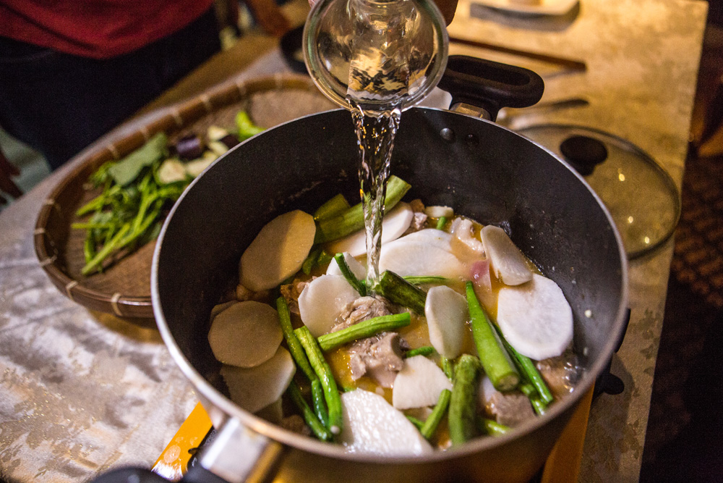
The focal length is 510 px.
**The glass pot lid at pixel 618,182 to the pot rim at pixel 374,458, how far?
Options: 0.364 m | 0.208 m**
0.364 m

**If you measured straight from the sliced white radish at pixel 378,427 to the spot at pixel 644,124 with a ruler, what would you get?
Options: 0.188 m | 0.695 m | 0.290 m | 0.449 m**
0.449 m

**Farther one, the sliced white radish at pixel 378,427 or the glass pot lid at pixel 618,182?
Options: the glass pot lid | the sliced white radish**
the glass pot lid

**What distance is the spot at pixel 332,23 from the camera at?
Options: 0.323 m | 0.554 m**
0.323 m

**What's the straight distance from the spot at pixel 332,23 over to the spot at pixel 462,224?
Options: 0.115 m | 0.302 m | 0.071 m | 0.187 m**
0.187 m

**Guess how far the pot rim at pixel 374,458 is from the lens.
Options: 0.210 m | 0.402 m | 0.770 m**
0.210 m

